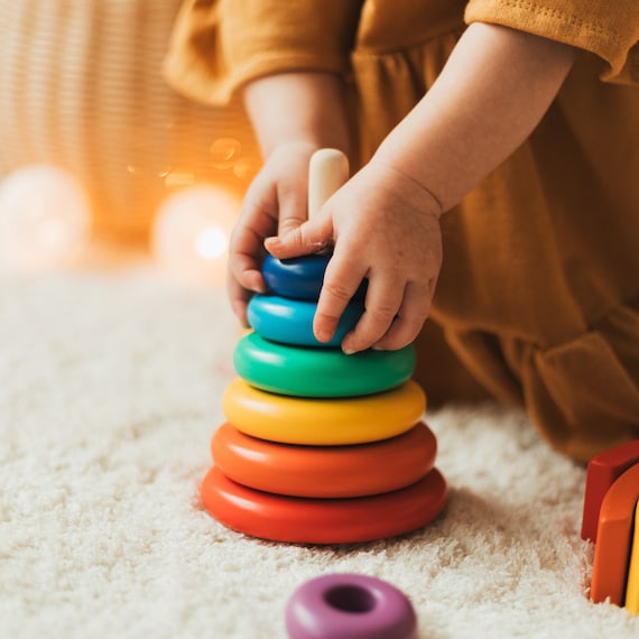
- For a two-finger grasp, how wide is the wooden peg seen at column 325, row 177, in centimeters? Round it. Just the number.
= 2
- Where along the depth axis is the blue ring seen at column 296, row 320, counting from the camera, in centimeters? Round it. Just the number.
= 68
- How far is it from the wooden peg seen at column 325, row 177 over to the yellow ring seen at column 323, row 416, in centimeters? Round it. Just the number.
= 12
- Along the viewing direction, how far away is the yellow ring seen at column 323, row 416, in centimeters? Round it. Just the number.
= 68
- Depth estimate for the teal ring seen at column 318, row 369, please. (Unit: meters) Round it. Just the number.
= 0.68
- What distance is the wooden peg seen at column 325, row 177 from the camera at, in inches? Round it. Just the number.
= 28
